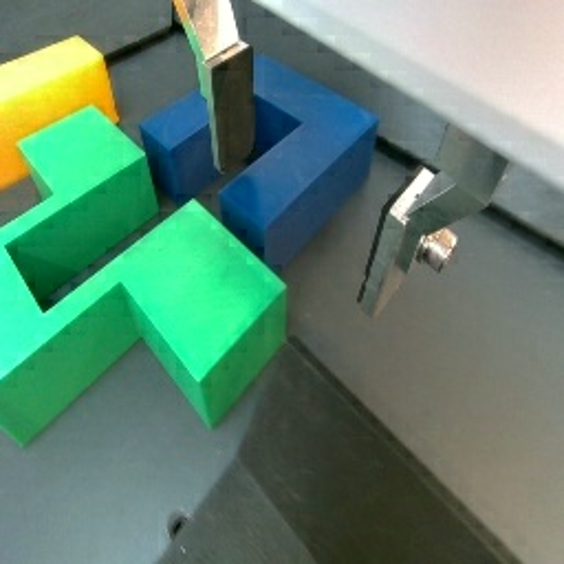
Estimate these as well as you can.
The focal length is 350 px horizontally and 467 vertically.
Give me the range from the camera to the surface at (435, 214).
about 103 millimetres
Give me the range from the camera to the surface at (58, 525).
about 121 millimetres
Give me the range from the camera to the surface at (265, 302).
about 133 millimetres
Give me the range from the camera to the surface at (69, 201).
about 163 millimetres
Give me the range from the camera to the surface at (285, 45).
about 272 millimetres
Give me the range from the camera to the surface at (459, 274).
about 182 millimetres
